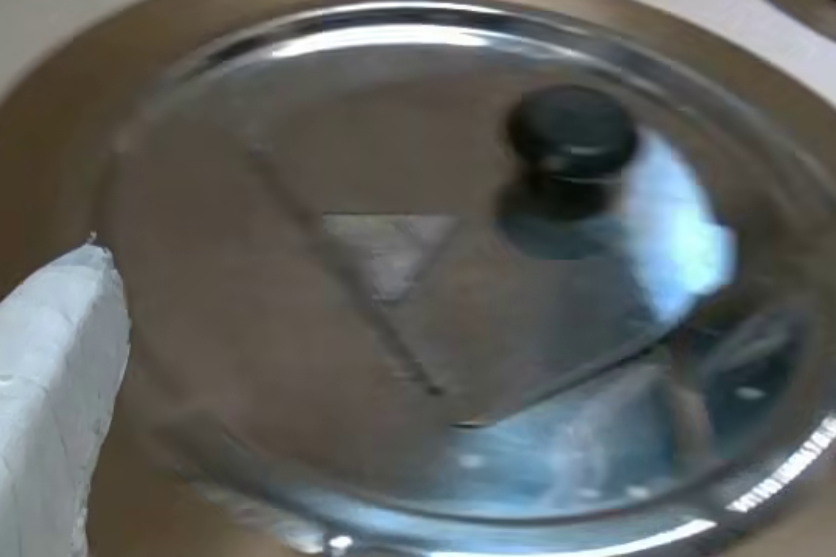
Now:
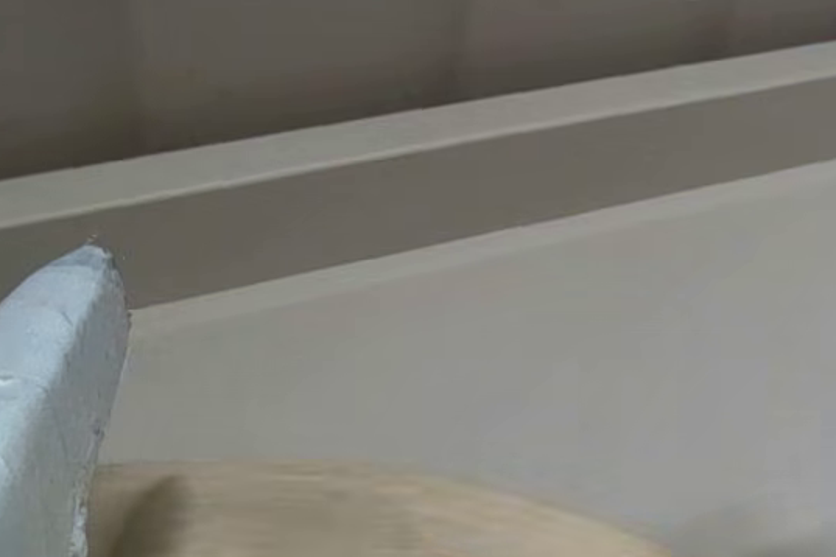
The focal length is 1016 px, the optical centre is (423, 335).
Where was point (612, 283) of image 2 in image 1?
out of view
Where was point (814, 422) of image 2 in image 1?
out of view
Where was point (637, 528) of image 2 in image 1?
out of view
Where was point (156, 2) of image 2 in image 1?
out of view
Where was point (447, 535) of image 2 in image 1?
out of view
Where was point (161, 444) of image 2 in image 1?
out of view
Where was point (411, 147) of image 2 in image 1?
out of view
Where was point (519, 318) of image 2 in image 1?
out of view
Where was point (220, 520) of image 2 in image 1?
out of view
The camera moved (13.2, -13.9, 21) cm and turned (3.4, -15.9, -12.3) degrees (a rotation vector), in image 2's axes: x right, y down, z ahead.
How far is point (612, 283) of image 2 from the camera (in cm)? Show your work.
Same point in image 1: out of view, so can't triangulate
Estimated depth ≈ 23.1 cm
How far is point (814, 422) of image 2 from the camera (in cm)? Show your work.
Same point in image 1: out of view, so can't triangulate
Estimated depth ≈ 20.7 cm
